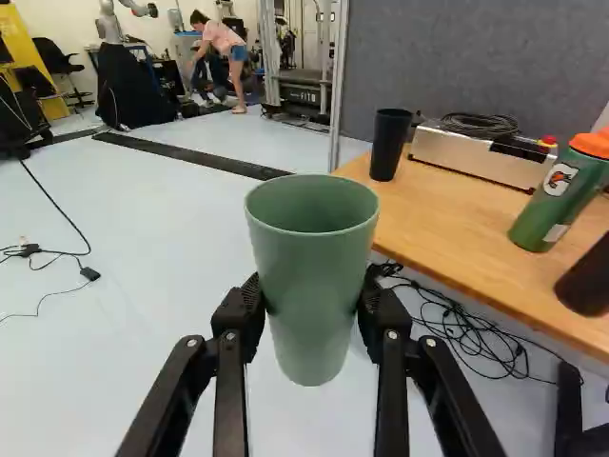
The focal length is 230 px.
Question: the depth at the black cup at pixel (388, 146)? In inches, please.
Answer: 22.2

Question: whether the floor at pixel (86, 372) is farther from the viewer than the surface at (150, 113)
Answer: no

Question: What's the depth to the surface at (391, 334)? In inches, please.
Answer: 4.8

